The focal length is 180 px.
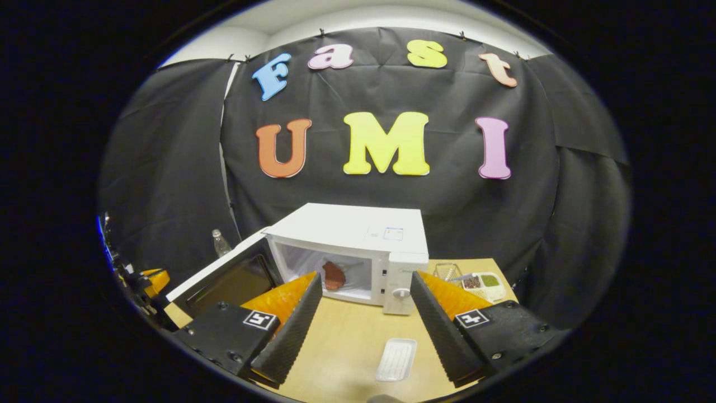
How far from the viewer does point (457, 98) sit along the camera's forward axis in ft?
1.869

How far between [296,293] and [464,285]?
59.2cm

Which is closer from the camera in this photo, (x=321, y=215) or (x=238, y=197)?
(x=321, y=215)

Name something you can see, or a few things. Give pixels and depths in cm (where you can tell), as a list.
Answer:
- compartment dish [484,284]: 45.6 cm
- small white tray [396,359]
- wooden table [346,346]
- wire basket [447,271]
- food [333,276]: 53.8 cm

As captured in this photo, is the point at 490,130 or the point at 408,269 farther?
the point at 490,130

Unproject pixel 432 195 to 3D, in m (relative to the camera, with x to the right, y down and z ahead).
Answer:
(0.305, -0.053, 0.721)

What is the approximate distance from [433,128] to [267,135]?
31.73 inches

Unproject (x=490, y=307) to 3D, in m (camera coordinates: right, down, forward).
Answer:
(0.074, 0.065, 0.066)

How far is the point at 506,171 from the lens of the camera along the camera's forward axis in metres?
0.583

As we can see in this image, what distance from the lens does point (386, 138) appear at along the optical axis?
27.71 inches

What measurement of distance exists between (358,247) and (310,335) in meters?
0.311

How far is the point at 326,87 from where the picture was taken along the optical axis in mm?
663

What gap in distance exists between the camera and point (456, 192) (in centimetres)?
68.5

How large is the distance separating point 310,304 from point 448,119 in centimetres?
82.7

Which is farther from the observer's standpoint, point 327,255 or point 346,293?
point 327,255

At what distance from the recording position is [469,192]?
0.668m

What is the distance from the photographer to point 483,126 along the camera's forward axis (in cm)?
56.4

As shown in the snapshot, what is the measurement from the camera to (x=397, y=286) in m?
0.348
